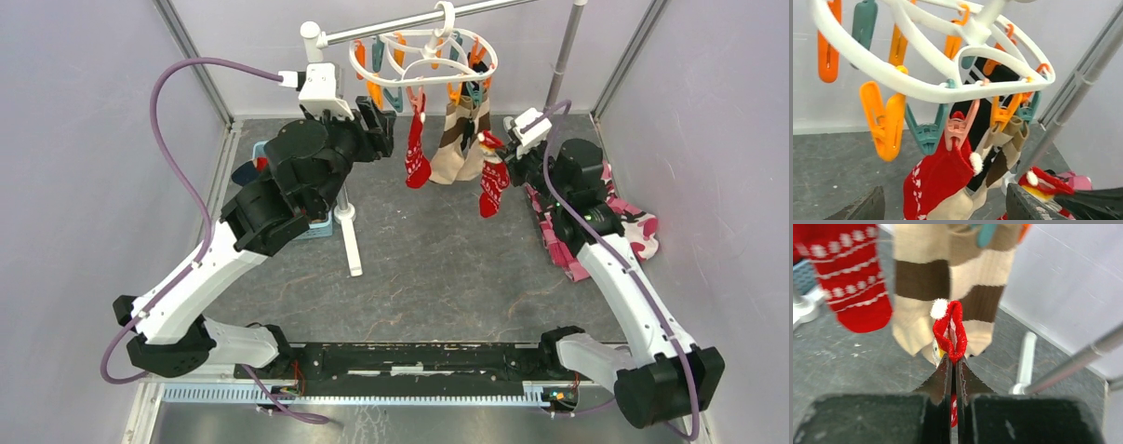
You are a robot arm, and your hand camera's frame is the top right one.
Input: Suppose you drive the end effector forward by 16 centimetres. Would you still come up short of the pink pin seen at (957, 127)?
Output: nope
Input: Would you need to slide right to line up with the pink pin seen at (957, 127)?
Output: yep
